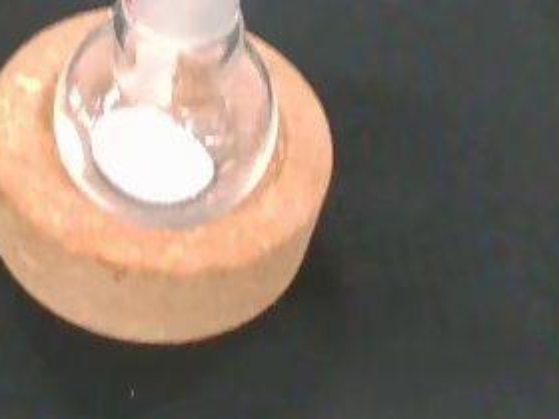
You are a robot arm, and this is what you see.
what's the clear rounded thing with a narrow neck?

a round-bottom glass flask

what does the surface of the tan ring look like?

It has a speckled, grainy texture like cork.

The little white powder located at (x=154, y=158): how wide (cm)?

2.5 cm

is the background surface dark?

yes, it's dark

